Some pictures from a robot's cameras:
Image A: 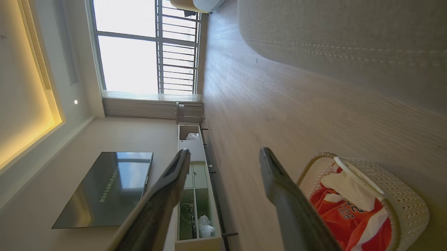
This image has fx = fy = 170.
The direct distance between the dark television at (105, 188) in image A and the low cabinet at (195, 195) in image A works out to 1.0 meters.
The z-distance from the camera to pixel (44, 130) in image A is 2.4 meters.
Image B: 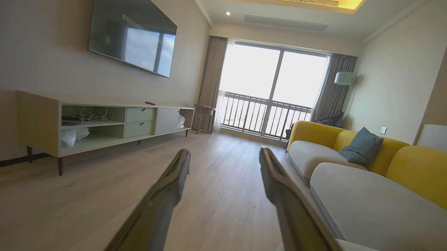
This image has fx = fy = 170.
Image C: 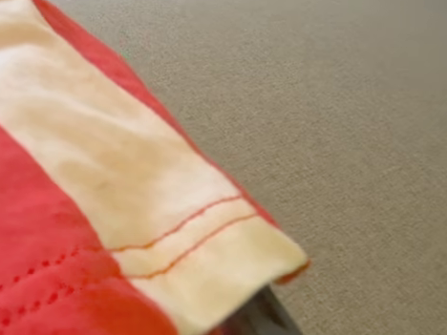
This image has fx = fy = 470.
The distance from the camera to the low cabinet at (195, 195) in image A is 1.6 meters.
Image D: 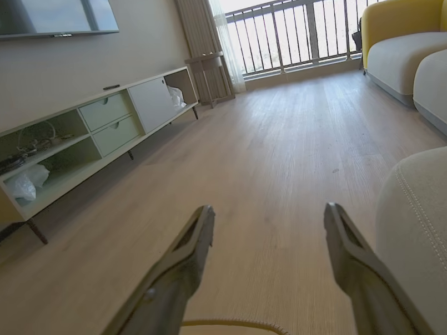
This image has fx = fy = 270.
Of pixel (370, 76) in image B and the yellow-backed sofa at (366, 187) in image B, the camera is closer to the yellow-backed sofa at (366, 187) in image B.
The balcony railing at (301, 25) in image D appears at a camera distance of 3.1 meters.
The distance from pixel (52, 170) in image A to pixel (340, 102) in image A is 3.0 meters.
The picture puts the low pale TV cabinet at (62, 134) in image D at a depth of 1.5 meters.
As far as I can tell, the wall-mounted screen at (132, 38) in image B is 1.6 meters from the camera.
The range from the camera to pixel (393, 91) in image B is 1.8 meters.
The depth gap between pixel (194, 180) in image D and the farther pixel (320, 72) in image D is 1.7 meters.
